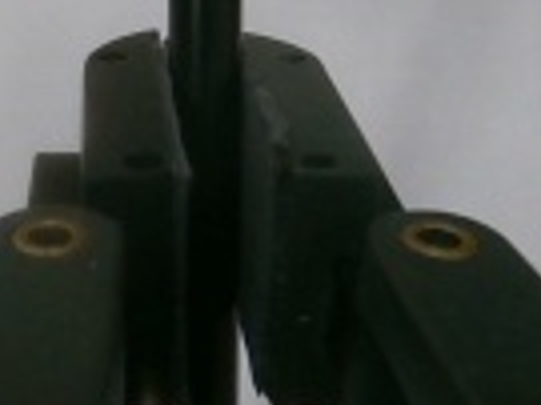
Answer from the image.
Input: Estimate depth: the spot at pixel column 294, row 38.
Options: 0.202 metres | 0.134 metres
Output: 0.202 metres
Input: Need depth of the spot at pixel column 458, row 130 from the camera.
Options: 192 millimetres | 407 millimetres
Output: 192 millimetres
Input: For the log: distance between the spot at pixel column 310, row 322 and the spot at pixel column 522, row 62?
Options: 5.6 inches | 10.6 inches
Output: 5.6 inches
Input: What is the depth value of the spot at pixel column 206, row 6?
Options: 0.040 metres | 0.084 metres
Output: 0.084 metres
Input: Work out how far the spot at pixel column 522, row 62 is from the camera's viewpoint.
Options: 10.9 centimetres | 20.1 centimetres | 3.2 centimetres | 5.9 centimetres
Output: 20.1 centimetres
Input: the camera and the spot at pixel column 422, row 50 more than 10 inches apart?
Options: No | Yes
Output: No
